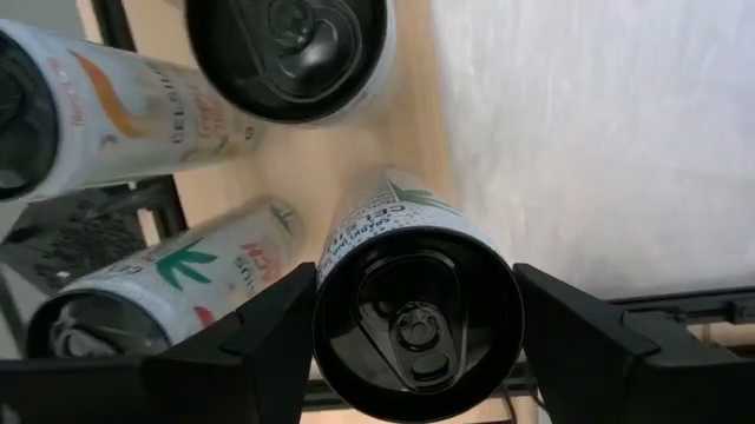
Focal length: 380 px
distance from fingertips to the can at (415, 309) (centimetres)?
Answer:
2.2 centimetres, roughly.
